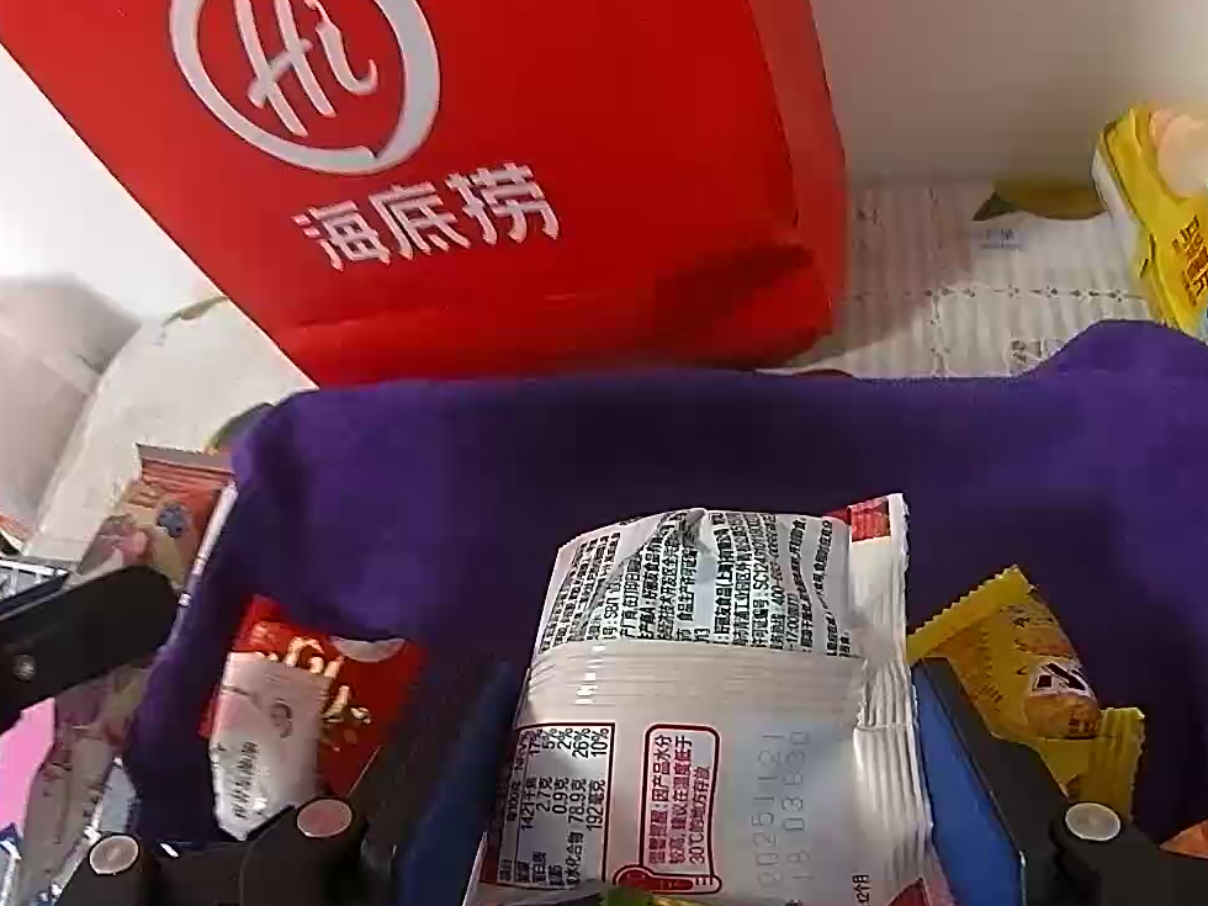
Operator: the white snack packet located at column 710, row 736, width
In centimeters, please.
Robot: About 6 cm, judging by the image.
Operator: For this image, determine the depth of the white snack packet located at column 710, row 736. In centimeters, please.
Robot: It's about 10 cm away.
